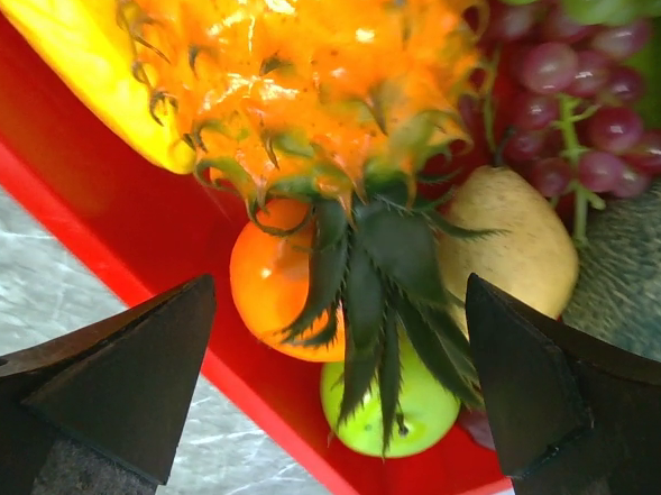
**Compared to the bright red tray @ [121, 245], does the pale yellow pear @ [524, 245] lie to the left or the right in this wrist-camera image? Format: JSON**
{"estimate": "right"}

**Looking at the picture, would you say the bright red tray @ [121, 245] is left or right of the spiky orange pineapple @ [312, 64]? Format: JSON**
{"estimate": "left"}

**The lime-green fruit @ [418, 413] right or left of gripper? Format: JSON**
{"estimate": "right"}

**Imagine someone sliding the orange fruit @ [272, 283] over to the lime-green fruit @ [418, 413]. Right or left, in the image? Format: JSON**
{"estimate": "right"}

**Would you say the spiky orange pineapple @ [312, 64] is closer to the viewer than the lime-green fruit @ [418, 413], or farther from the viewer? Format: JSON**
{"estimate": "closer"}

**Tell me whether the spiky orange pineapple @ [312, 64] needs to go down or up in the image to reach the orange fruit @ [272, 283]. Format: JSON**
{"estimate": "down"}

